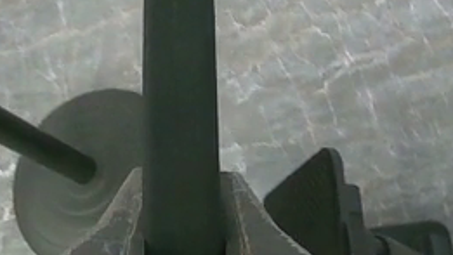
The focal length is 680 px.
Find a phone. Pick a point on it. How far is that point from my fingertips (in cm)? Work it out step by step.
Where the fingertips would meet: pixel (191, 188), depth ≈ 14.9 cm
Phone: pixel (181, 66), depth ≈ 11.7 cm
Ahead = object depth − fingertip depth = 11.7 − 14.9 = -3.2 cm
Right of the fingertips ≈ -0.1 cm
Down from the fingertips ≈ -2.5 cm
Straight-line distance = √(ahead² + right² + down²) = √((-3.2)² + (-0.1)² + (-2.5)²) = 4.1 cm
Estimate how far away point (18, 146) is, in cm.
33.3
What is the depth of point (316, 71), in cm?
38.7
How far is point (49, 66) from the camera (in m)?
0.459
